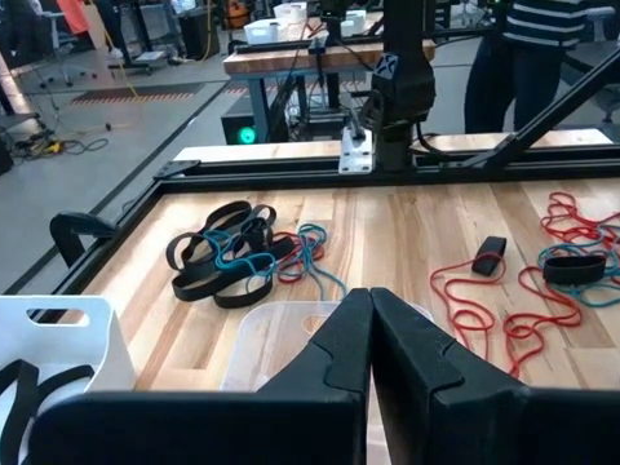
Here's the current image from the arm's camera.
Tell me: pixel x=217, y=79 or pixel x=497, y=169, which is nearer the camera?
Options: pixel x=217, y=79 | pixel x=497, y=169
pixel x=497, y=169
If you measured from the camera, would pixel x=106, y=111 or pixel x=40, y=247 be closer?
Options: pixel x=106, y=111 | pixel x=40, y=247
pixel x=40, y=247
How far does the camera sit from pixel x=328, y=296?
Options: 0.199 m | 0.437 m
0.437 m
